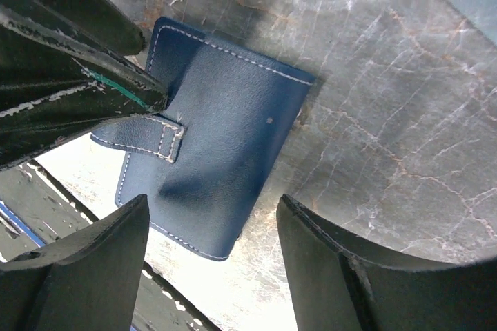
From the wrist camera view, how far is the navy card holder at pixel [201, 148] from the fingertips? Give it in cm. Number only.
Answer:
2.7
